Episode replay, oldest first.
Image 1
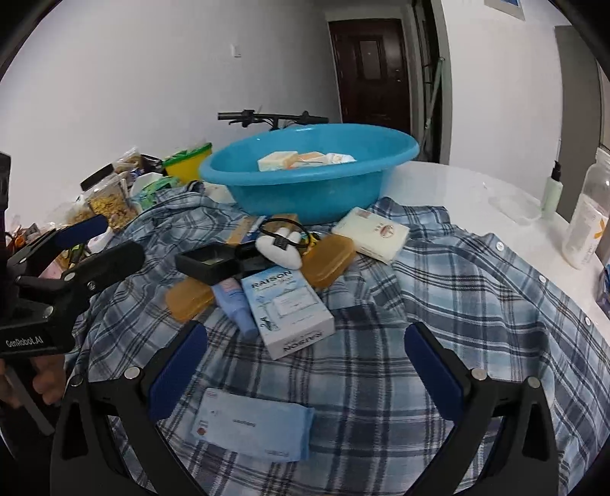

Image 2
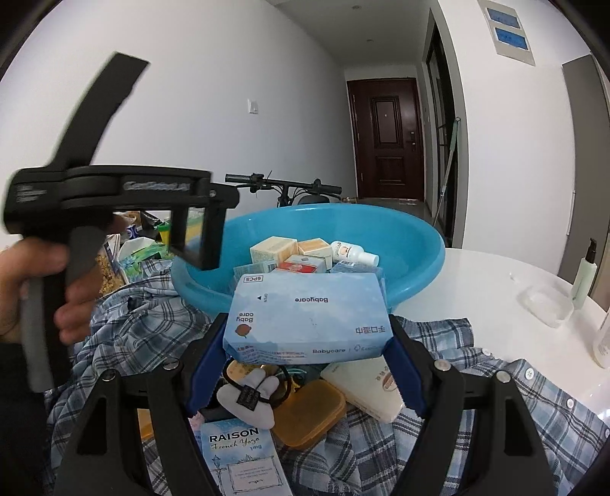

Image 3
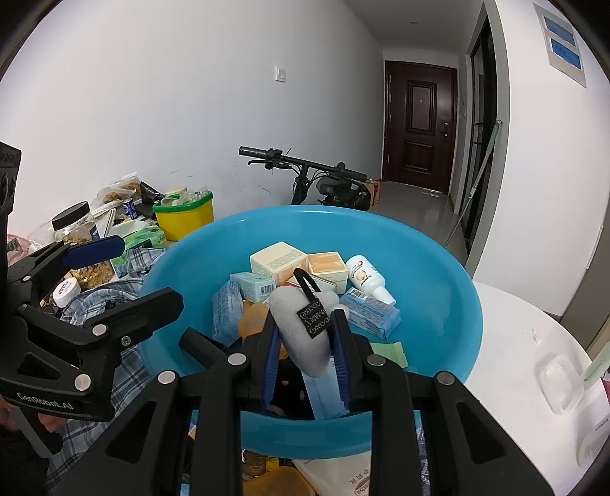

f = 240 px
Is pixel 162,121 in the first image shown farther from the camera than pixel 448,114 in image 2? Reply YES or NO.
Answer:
NO.
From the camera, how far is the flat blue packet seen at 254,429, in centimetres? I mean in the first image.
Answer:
Roughly 11.6 cm.
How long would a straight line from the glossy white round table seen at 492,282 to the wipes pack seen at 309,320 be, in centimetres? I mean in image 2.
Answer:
Roughly 36.8 cm.
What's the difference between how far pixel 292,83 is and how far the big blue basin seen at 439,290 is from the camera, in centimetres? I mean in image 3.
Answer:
Roughly 91.4 cm.
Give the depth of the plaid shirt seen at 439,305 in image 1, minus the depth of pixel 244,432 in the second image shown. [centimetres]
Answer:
5.8 cm.
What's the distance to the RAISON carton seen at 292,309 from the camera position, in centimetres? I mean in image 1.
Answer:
Roughly 18.3 cm.
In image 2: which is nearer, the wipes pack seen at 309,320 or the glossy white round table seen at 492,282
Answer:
The wipes pack.
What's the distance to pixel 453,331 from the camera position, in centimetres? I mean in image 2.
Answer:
Roughly 22.1 cm.
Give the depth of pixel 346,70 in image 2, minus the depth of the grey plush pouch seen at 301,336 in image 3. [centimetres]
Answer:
298.9 cm.
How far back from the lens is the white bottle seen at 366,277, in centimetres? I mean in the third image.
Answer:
Roughly 30.8 cm.
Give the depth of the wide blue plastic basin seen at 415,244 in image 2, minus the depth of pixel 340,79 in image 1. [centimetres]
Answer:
-283.4 cm.
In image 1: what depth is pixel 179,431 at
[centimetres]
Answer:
Roughly 12.7 cm.
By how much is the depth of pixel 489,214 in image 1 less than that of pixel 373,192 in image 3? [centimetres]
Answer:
244.1 cm.
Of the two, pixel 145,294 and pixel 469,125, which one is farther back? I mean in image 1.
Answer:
Pixel 469,125.
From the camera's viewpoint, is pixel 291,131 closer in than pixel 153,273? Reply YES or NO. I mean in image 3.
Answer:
NO.
